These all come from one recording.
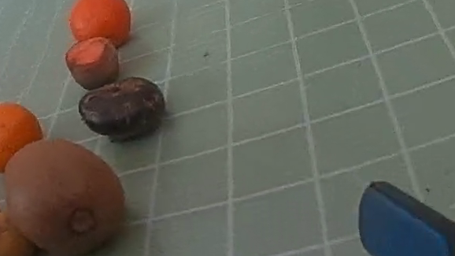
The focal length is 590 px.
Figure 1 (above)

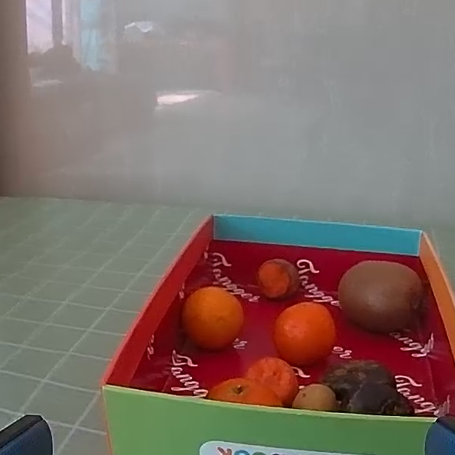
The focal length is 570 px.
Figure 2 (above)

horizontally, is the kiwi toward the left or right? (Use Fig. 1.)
Left
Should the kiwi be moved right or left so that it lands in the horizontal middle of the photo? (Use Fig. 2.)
Left
